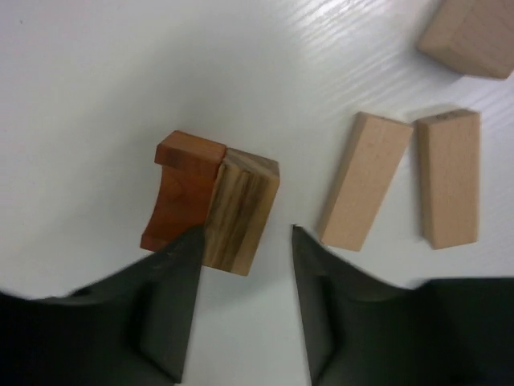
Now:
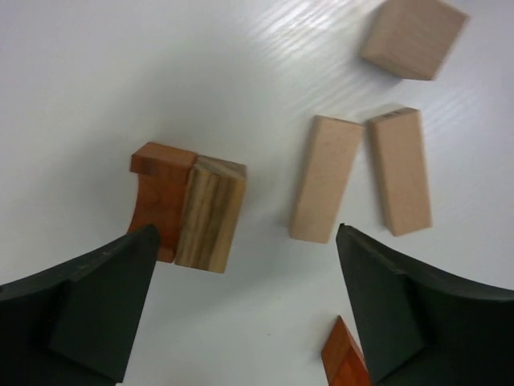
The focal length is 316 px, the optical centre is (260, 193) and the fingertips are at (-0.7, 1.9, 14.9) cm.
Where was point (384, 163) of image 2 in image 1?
[433, 170]
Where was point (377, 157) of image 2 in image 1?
[424, 162]
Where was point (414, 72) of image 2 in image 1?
[483, 69]
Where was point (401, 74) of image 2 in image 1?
[464, 70]
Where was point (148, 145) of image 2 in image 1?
[174, 135]
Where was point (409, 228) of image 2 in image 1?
[452, 242]
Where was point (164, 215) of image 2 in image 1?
[188, 210]
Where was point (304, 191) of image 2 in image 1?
[341, 195]
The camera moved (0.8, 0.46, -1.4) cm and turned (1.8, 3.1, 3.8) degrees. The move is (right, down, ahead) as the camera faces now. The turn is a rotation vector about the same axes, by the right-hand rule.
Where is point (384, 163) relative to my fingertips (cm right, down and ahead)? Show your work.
Match in image 1: (433, 170)
Lens distortion: small
With the camera's turn undone = (433, 170) rotated by (-1.8, -3.1, -3.8) degrees = (410, 170)
Disparity in x = 410 - 384 = 26 px
Pixels from centre = 410 - 260 = 150 px
Depth = (focal length * move right - pixels from centre * move ahead) / disparity = (316 * 0.8 - 150 * (-1.4)) / 26 = (252.8 - (-210)) / 26 = 462.8 / 26 = 17.8 cm
Right of the camera = (x - centre x) * depth / focal length = (384 - 260) * 17.8 / 316 = 7.0 cm
Down from the camera = (y - centre y) * depth / focal length = (163 - 193) * 17.8 / 316 = -1.7 cm
Offset = (right, down, depth) - fingertips = (7.0, -1.7, 17.8) - (-0.7, 1.9, 14.9) = (7.7, -3.6, 2.9) cm
Would the fingertips close on that exact spot? no
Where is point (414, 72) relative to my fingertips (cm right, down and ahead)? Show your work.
Match in image 1: (483, 69)
Lens distortion: small
With the camera's turn undone = (483, 69) rotated by (-1.8, -3.1, -3.8) degrees = (448, 71)
Disparity in x = 448 - 414 = 34 px
Pixels from centre = 448 - 260 = 188 px
Depth = (focal length * move right - pixels from centre * move ahead) / disparity = (316 * 0.8 - 188 * (-1.4)) / 34 = (252.8 - (-263.2)) / 34 = 516 / 34 = 15.2 cm
Right of the camera = (x - centre x) * depth / focal length = (414 - 260) * 15.2 / 316 = 7.4 cm
Down from the camera = (y - centre y) * depth / focal length = (72 - 193) * 15.2 / 316 = -5.8 cm
Offset = (right, down, depth) - fingertips = (7.4, -5.8, 15.2) - (-0.7, 1.9, 14.9) = (8.1, -7.7, 0.3) cm
Would the fingertips close on that exact spot? no
